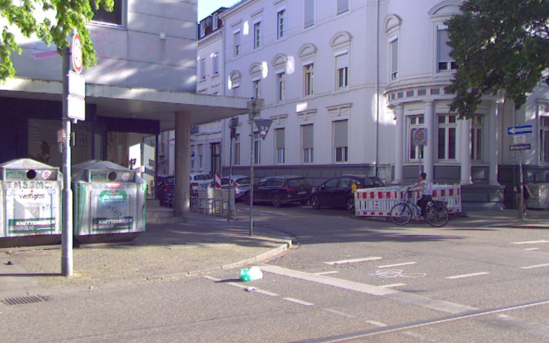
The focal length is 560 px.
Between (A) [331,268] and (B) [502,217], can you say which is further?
(B) [502,217]

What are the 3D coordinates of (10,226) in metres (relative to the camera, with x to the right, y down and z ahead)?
(-4.72, 0.94, 9.50)

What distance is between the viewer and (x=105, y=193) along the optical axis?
10613 millimetres

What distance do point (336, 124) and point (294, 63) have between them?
213 inches

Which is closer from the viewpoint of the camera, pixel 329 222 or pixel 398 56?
pixel 329 222

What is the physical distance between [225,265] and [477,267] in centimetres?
399

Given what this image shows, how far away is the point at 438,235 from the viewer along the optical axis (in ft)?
45.6

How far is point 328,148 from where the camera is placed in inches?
1200

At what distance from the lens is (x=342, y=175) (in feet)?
81.6

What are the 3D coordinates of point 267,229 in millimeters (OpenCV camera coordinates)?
(-207, 1480, 15069)

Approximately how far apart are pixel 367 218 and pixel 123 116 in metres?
8.68

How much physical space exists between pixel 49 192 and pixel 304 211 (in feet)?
43.5

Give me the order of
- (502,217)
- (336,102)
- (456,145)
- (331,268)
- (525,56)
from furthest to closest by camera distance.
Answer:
(336,102)
(456,145)
(502,217)
(525,56)
(331,268)

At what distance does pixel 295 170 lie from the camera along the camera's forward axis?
32975 millimetres

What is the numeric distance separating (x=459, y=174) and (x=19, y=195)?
780 inches

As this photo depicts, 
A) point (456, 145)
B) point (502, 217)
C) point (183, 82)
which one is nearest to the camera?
point (183, 82)

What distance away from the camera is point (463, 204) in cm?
2473

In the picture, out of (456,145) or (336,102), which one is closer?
(456,145)

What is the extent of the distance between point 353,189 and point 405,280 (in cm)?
1422

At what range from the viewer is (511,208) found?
2312cm

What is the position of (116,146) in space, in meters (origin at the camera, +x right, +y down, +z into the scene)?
(-6.86, -1.02, 23.54)

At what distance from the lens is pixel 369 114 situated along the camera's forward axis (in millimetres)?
28158

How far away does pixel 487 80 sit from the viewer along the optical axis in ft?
72.2
